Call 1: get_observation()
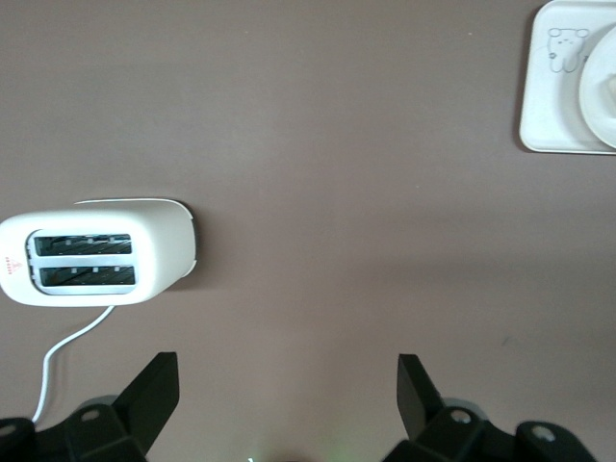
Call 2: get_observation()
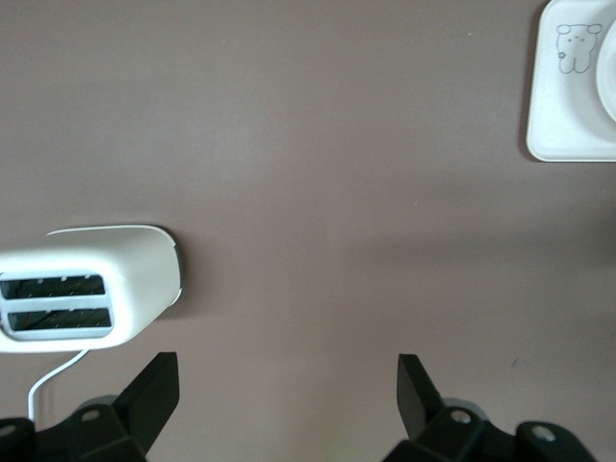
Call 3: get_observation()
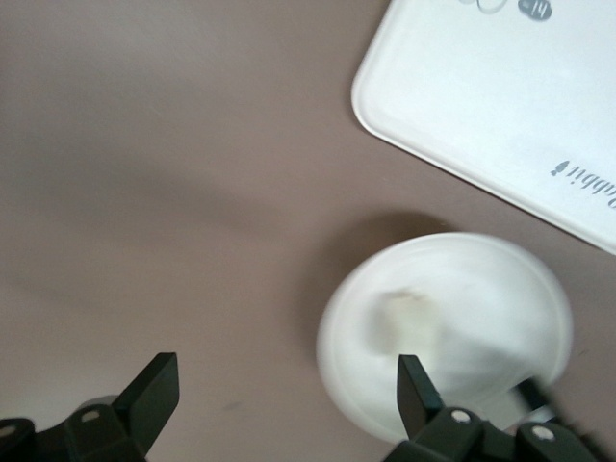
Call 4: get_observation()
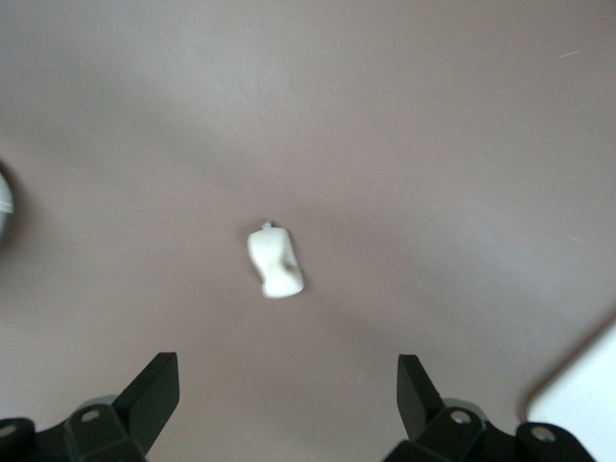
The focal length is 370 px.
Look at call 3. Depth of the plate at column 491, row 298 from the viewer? 14.2 inches
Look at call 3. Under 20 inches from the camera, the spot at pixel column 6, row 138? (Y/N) Y
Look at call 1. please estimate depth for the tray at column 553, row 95 22.8 inches
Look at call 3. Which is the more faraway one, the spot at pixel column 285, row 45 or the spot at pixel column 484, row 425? the spot at pixel column 285, row 45
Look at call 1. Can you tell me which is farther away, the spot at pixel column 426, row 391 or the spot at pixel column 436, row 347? the spot at pixel column 436, row 347
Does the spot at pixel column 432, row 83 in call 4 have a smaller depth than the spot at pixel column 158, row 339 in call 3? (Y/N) Y
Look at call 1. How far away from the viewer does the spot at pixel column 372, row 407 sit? 26.8 inches
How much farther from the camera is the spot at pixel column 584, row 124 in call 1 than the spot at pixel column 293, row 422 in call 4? 7.5 inches
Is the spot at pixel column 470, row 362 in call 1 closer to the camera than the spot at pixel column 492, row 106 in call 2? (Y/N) N
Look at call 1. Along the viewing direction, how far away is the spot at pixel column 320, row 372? 26.4 inches
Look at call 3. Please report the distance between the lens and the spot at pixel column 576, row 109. 12.2 inches
